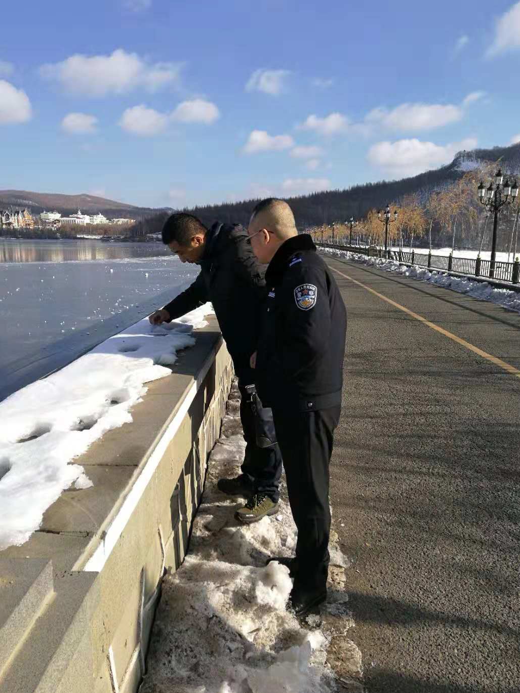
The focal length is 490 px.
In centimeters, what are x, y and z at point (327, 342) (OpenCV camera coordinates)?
(30, -2, 213)

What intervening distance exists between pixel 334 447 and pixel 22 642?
11.3 feet

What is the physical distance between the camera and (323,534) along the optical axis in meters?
2.31

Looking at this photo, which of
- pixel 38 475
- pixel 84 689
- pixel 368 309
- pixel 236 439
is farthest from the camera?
pixel 368 309

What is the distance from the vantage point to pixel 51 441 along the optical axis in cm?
211

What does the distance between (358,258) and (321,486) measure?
156ft

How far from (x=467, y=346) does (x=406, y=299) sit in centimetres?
694

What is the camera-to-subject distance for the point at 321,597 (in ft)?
7.67

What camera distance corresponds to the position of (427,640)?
216 cm

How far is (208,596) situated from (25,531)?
1111 mm

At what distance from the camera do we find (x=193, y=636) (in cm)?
210

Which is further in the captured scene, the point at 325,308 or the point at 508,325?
the point at 508,325

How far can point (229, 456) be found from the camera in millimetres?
4015

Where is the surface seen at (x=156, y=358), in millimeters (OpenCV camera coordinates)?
(-751, 84, 3563)

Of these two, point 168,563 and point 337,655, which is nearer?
point 337,655

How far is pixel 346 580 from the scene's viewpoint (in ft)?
8.40

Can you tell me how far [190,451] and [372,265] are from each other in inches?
1421

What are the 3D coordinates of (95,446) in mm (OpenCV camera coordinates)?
(-704, 430, 2107)

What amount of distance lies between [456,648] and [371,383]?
4076 millimetres

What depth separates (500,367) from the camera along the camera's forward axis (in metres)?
6.74

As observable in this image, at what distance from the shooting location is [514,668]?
201 cm

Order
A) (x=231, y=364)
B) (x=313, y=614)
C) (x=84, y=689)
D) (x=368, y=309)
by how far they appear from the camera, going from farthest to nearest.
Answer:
1. (x=368, y=309)
2. (x=231, y=364)
3. (x=313, y=614)
4. (x=84, y=689)

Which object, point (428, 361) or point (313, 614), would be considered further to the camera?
point (428, 361)
